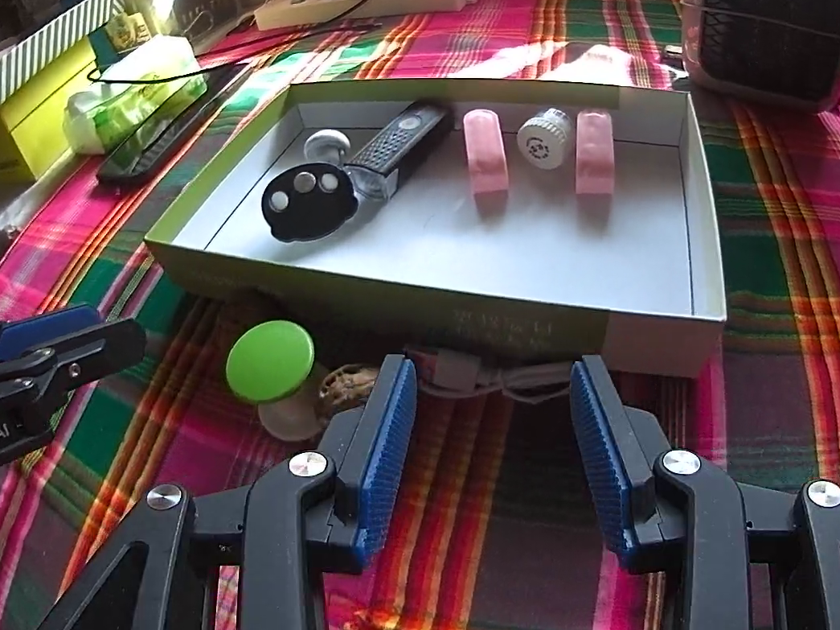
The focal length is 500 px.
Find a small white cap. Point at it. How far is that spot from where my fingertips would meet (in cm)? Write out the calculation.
Where the fingertips would meet: pixel (492, 381), depth ≈ 12.9 cm
Small white cap: pixel (545, 144), depth ≈ 23.7 cm
Forward = object depth - fingertip depth = 23.7 - 12.9 = 10.8 cm
Right of the fingertips ≈ 2.7 cm
Down from the fingertips ≈ -8.5 cm
Distance = √(forward² + right² + down²) = √(10.8² + 2.7² + (-8.5)²) = 14.0 cm
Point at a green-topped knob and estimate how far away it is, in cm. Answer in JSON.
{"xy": [272, 361], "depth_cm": 14.8}
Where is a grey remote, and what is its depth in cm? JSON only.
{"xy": [400, 146], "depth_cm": 23.8}
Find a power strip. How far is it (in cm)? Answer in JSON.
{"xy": [379, 6], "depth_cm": 45.7}
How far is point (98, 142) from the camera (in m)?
0.323
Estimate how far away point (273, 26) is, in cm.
49.5
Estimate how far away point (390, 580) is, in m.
0.123
